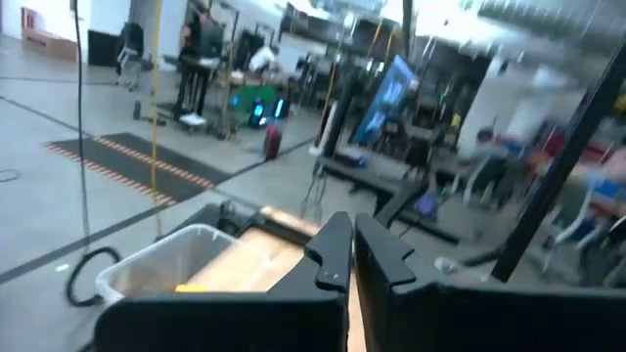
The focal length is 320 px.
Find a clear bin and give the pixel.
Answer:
(160, 256)

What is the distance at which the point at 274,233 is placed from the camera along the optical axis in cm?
102.2

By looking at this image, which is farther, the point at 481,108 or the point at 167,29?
the point at 167,29

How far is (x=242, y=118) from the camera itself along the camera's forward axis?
5.16m

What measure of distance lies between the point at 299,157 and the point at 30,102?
3.36m

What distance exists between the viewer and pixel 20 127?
307.6cm

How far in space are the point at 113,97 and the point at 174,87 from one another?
0.91m

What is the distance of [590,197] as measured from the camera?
3791 millimetres

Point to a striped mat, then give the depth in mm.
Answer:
(128, 160), 3148 mm

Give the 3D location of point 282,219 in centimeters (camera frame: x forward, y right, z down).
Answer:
(111.0, -11.7, 14.1)

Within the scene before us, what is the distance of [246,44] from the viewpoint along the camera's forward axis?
487.8 cm

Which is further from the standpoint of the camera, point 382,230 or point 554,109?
point 554,109

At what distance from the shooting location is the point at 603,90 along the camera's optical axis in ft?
2.14

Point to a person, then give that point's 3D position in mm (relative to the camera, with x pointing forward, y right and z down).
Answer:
[194,30], at (4212, -1625, -1986)

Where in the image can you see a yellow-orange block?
[192, 286]

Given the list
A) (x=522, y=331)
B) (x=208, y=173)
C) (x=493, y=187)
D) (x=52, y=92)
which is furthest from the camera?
(x=52, y=92)

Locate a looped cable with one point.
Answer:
[84, 274]

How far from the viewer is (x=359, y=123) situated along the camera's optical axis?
1478mm

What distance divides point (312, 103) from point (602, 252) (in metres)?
4.31

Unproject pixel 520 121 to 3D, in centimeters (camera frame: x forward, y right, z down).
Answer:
(423.9, 277.1, -77.4)

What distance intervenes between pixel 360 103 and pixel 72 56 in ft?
19.60

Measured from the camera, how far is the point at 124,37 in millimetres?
5067
